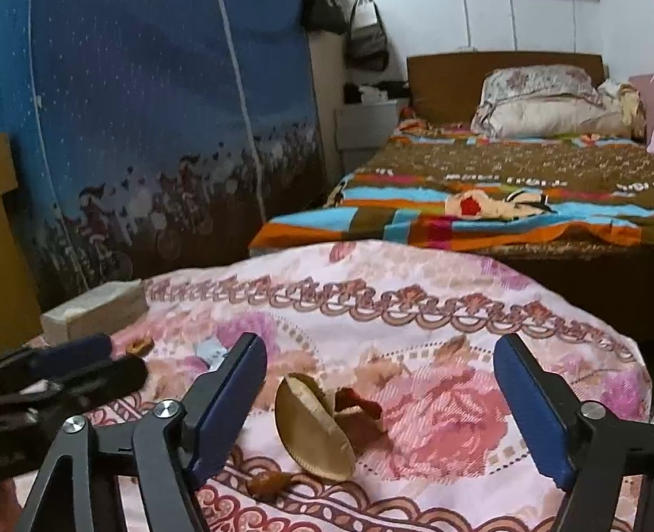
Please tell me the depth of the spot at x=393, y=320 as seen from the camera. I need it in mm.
235 millimetres.
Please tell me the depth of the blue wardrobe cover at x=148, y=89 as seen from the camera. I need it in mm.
803 millimetres.
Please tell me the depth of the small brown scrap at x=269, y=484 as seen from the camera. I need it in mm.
143 millimetres.
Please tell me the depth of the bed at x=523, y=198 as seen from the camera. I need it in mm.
754 millimetres.
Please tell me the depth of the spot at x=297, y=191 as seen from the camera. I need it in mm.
1614 millimetres.
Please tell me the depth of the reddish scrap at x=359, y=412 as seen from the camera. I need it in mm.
172 millimetres.
